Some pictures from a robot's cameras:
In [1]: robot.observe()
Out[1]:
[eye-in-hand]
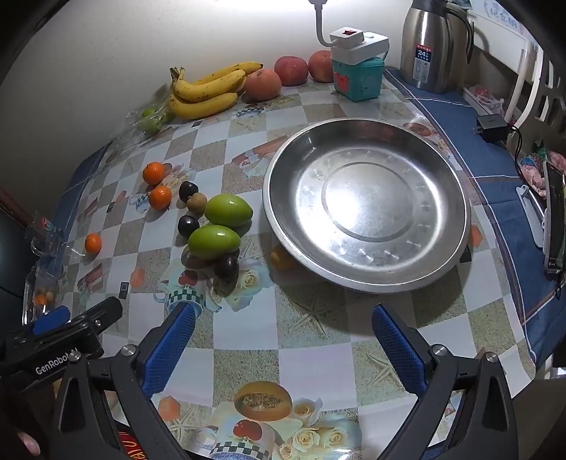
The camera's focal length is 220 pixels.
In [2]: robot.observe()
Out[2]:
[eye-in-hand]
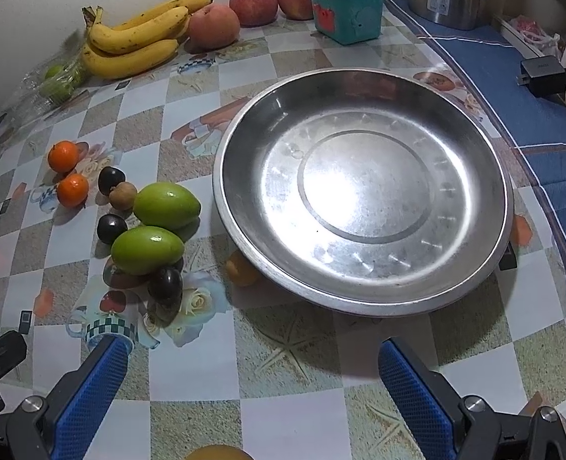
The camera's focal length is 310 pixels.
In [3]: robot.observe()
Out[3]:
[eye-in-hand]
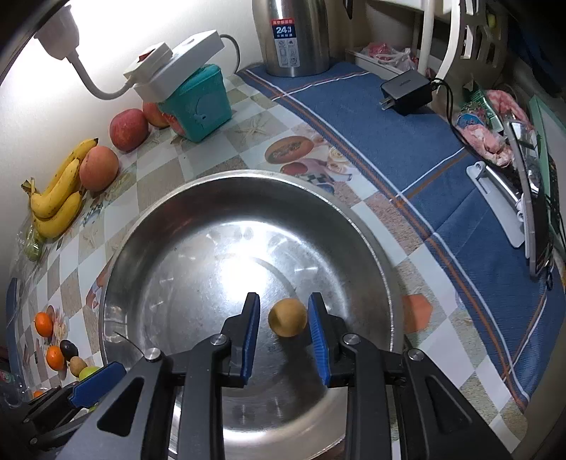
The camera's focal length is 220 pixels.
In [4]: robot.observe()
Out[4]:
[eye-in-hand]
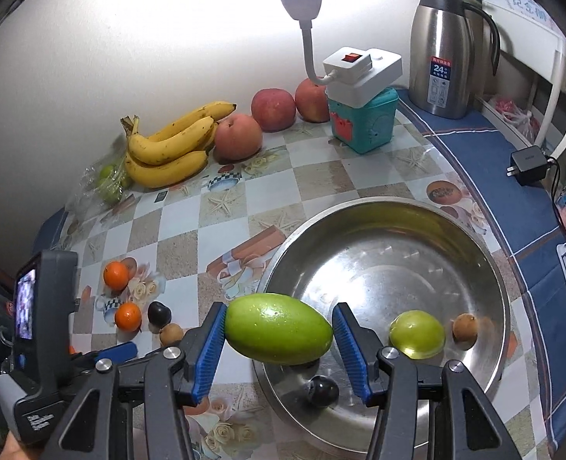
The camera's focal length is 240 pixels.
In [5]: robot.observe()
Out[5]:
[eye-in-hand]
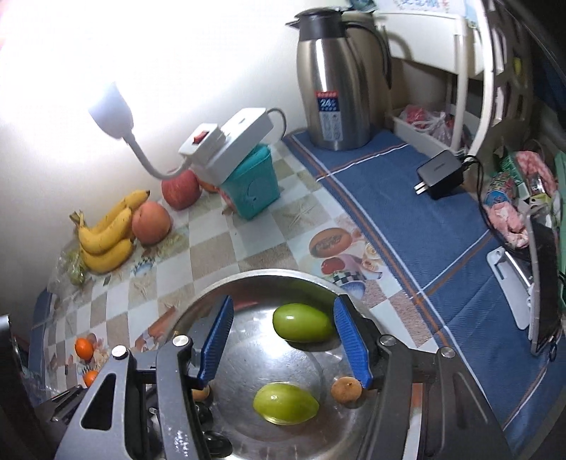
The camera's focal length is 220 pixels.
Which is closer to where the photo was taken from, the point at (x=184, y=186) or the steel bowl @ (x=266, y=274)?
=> steel bowl @ (x=266, y=274)
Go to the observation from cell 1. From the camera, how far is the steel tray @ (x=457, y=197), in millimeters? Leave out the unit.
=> 184
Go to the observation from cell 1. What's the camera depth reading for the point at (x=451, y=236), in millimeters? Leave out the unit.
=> 175
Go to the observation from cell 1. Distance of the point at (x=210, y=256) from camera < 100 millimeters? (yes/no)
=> no
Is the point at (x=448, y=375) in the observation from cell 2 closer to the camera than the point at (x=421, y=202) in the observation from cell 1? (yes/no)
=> yes
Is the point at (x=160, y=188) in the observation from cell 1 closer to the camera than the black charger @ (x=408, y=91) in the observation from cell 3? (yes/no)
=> no
